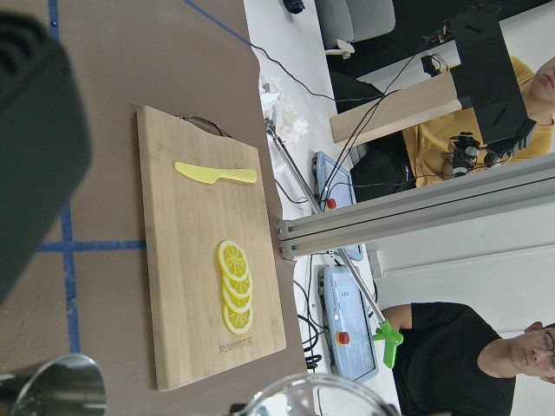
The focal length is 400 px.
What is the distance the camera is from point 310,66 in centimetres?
134.7

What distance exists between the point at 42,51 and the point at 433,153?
1.715 metres

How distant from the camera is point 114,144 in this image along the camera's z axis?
0.460 m

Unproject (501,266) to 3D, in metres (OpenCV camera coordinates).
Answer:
(1.245, 0.334, 2.235)

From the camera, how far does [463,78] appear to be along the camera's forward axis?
1.150 meters

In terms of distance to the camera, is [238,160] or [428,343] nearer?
[238,160]

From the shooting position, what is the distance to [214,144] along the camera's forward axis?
58.8 cm

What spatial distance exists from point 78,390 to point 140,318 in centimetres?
27.9

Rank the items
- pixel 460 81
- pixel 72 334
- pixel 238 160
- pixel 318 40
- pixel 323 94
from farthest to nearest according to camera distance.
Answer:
pixel 318 40 > pixel 323 94 > pixel 460 81 > pixel 238 160 > pixel 72 334

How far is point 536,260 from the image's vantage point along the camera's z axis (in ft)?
7.047

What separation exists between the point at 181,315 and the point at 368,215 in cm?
31.3

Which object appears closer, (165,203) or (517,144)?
(165,203)

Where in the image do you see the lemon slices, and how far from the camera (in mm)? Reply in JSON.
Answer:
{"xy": [234, 286], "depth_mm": 532}

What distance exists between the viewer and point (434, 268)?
95.53 inches

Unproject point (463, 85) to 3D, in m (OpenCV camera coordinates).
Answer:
(0.530, -0.348, 1.149)

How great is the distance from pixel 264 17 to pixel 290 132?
1.168 feet

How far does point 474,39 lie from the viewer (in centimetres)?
114.1

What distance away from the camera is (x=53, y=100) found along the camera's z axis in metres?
0.082
